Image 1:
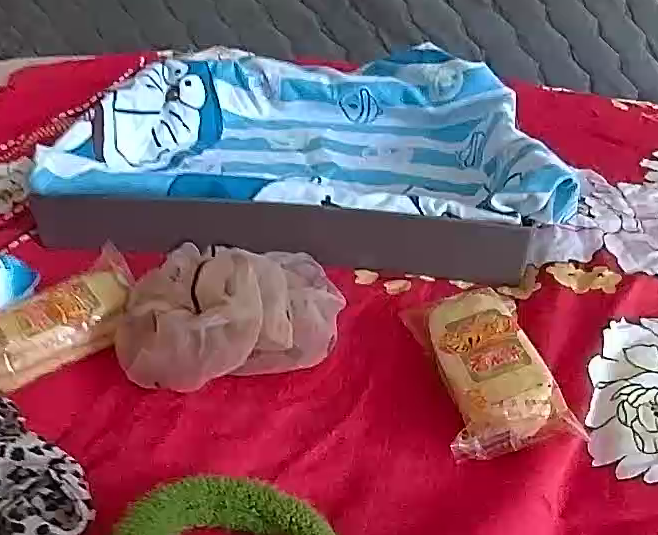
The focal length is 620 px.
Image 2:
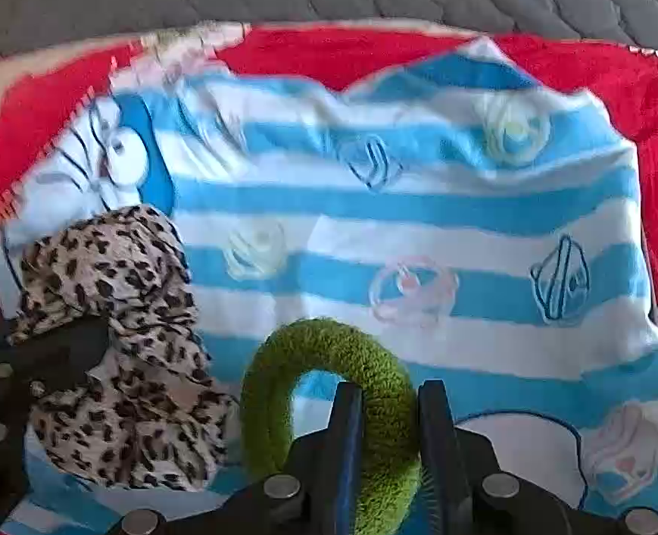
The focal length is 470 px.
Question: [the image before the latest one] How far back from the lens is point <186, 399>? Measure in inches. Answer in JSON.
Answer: {"value_in": 9.9}

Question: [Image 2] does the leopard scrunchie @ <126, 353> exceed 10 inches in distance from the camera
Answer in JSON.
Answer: {"value": false}

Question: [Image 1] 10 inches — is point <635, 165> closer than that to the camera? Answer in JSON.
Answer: {"value": false}

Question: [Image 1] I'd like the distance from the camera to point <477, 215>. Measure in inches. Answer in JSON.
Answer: {"value_in": 12.4}

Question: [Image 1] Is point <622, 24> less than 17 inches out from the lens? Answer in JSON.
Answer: {"value": false}

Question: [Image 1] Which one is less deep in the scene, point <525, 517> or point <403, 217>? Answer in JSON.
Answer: {"value": "point <525, 517>"}

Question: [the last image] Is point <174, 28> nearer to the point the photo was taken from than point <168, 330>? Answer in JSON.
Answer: {"value": false}

